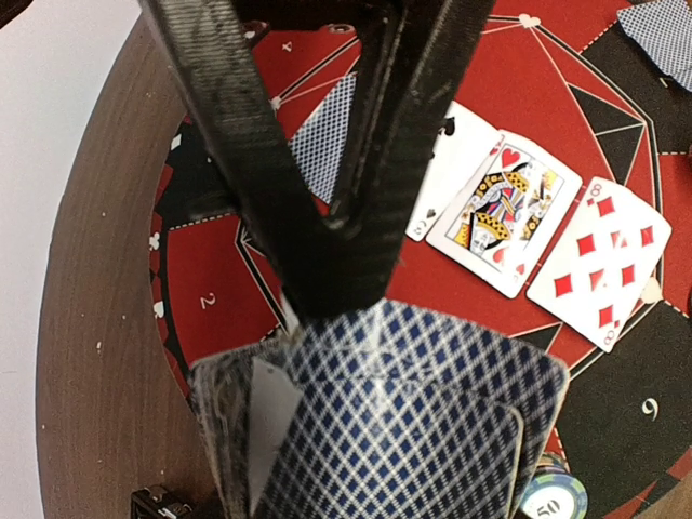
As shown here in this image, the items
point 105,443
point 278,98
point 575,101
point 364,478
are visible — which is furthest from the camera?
point 105,443

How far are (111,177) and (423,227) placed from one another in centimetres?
33.7

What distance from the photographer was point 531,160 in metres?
0.189

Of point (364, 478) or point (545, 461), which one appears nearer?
point (364, 478)

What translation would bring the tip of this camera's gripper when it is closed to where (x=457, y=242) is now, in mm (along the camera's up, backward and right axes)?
(67, -103, 55)

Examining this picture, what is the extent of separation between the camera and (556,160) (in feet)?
0.608

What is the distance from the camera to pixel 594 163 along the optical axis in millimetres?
179

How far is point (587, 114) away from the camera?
0.602 feet

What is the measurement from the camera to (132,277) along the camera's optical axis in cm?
28.9

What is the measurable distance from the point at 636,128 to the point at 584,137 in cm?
4.0

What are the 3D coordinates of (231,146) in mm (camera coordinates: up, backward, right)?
(17, -46, -17)

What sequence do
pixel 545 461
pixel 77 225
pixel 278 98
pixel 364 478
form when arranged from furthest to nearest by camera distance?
pixel 77 225 > pixel 278 98 > pixel 545 461 > pixel 364 478

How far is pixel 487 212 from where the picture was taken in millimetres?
193

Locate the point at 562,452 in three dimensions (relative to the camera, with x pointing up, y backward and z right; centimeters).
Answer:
(-10.1, -16.3, 11.5)

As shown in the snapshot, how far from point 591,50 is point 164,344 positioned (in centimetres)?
39.1

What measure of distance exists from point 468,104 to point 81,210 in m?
0.421

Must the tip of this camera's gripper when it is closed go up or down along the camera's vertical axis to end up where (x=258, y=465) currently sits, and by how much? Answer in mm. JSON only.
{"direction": "up", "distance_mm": 22}

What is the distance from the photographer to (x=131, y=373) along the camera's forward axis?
0.901 feet

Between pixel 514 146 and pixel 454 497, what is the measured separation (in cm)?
19.9

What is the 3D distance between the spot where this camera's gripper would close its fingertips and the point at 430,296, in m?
0.121

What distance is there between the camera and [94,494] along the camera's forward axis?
0.925 feet

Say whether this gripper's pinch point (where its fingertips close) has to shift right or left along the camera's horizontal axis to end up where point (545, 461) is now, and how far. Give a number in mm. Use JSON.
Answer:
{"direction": "right", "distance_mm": 91}

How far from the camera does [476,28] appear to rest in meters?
0.049

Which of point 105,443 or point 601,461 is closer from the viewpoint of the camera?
point 601,461

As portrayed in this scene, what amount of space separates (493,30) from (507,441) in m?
0.269

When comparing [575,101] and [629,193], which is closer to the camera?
[629,193]

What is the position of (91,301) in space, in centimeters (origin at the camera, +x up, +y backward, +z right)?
(-3.2, -31.0, -27.7)
